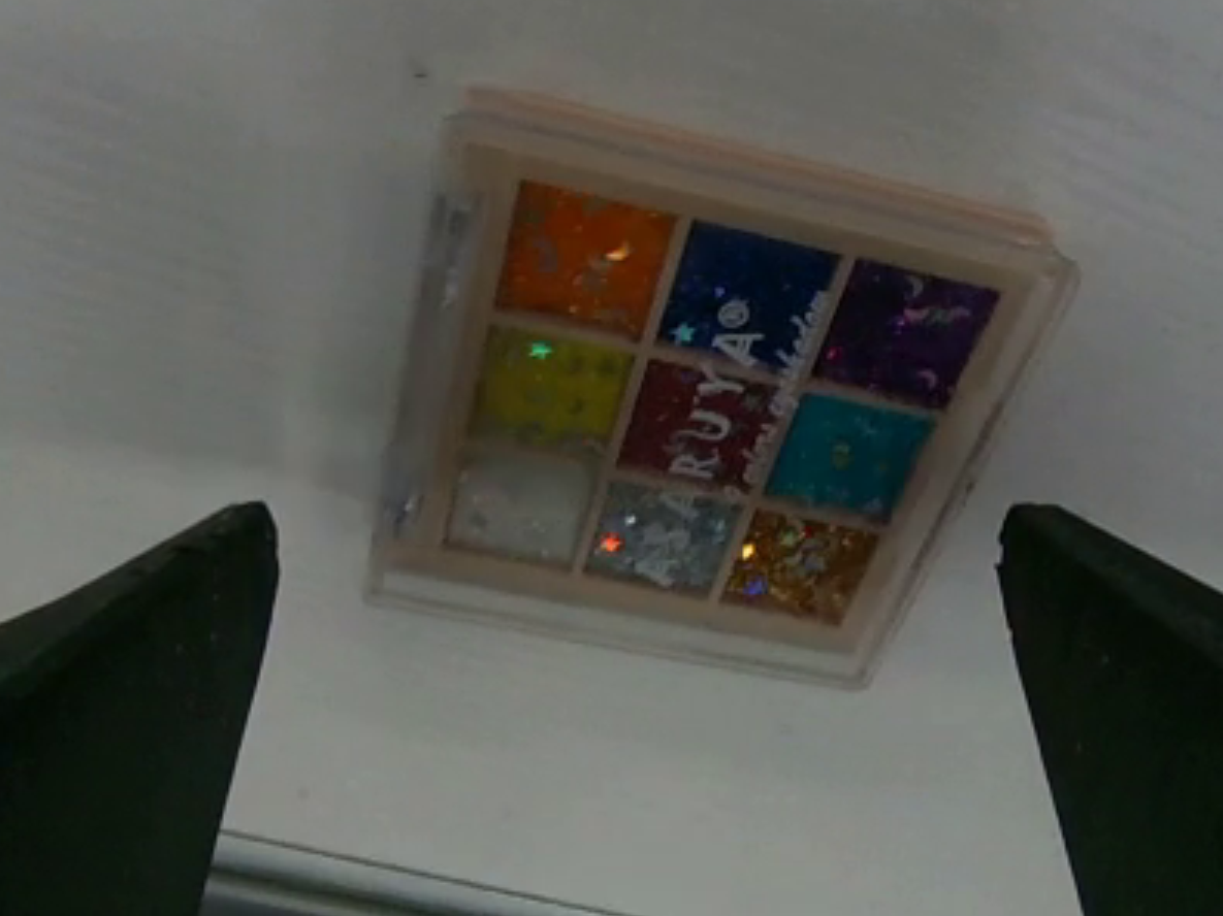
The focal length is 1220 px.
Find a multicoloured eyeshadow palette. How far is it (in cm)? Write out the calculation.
Position in the image: (722, 394)
Endpoints: (414, 341), (983, 450)
Span in pixels = sqrt((983 - 414)^2 + (450 - 341)^2) = 579 px
Physical span: about 7.2 cm
Distance = focal length * physical span / span in pixels = 1220 * 7.2 / 579 = 15.2 cm
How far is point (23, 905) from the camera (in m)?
0.091
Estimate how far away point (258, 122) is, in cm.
13.3
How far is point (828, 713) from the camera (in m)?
0.186
